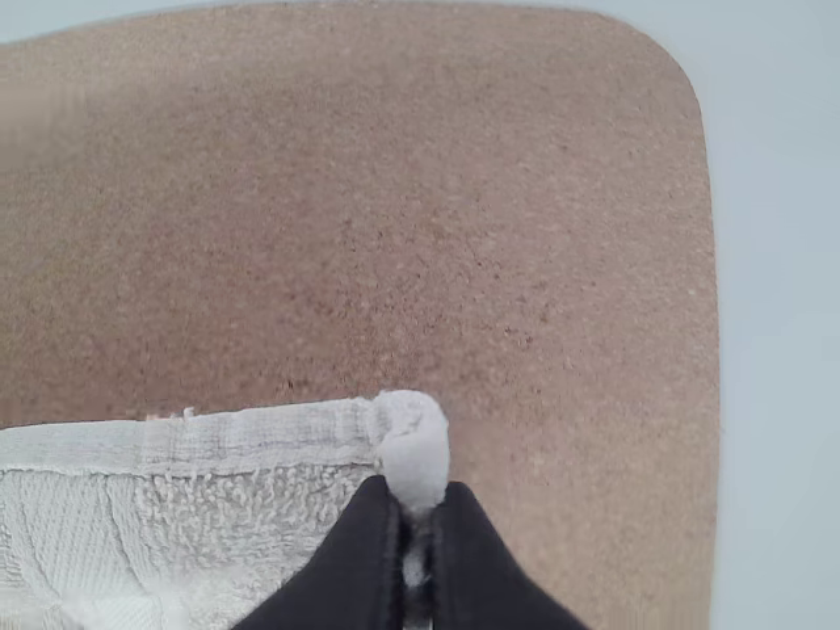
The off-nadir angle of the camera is 10 degrees.
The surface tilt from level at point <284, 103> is 1 degree.
